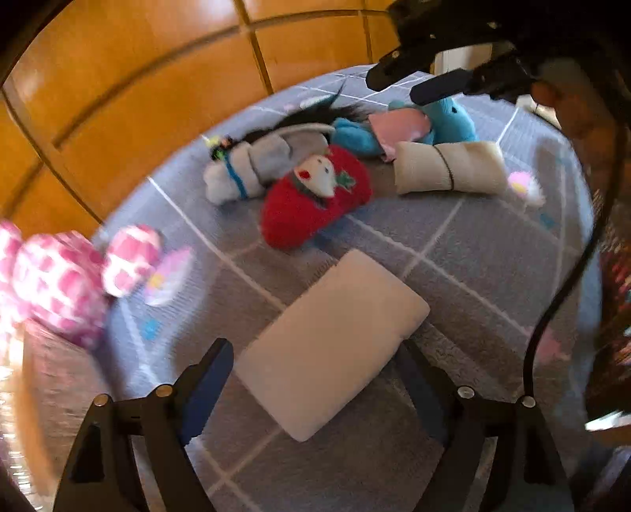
What's the depth of the spot at [486, 307] in this frame?
1: 0.230 m
2: 0.124 m
Answer: 2
Can you tell how far the spot at [170, 223] is from the camera?
1: 0.025 m
2: 0.217 m
3: 0.052 m
4: 0.106 m
Answer: 2
How far is the spot at [257, 327] away from the spot at [322, 430]?
1: 0.074 m
2: 0.160 m
Answer: 1
How far does the spot at [490, 162] sit from the spot at [129, 384]?
1: 0.512 m
2: 0.344 m
Answer: 2
